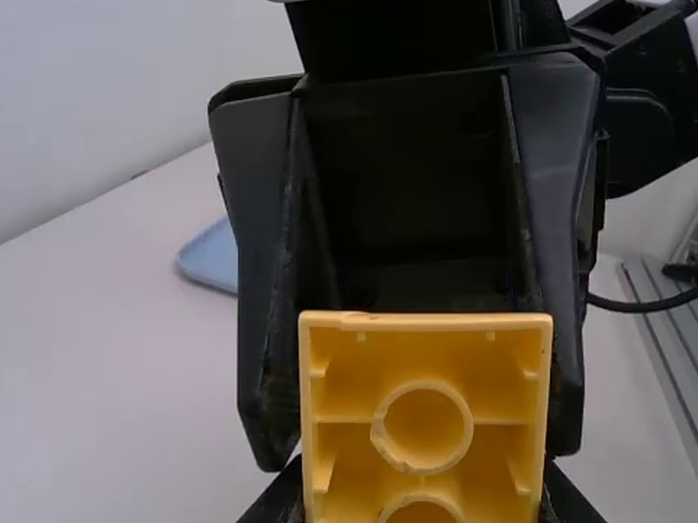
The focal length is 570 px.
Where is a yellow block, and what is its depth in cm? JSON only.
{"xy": [425, 406], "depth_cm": 8.2}
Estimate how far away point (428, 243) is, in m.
0.154
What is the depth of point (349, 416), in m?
0.079
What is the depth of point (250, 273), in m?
0.098
